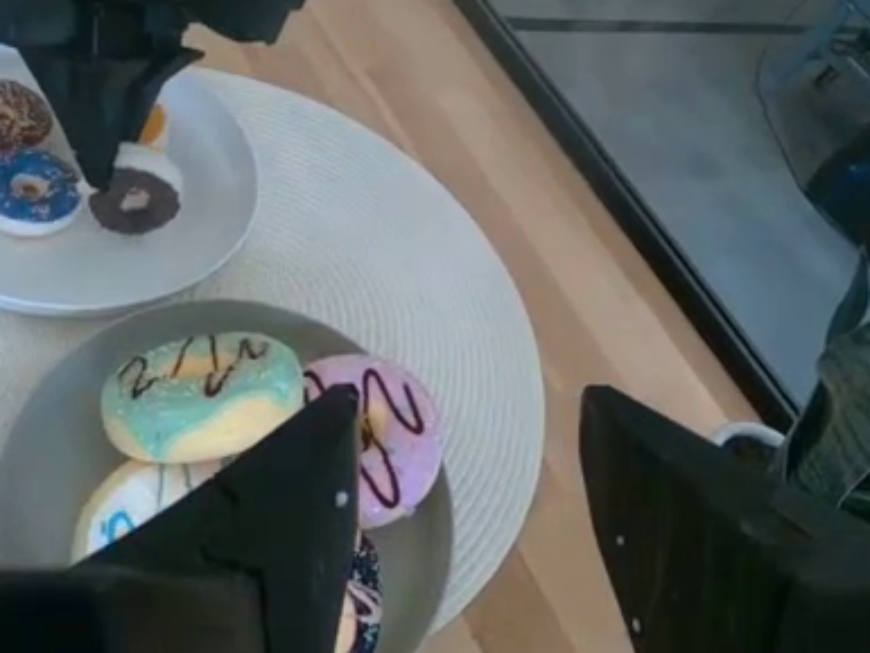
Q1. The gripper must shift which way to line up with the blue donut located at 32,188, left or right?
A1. The blue donut located at 32,188? left.

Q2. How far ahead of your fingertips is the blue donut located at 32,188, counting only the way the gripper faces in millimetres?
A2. The blue donut located at 32,188 is 256 millimetres ahead.

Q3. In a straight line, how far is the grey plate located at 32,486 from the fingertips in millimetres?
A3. My estimate: 240 millimetres.

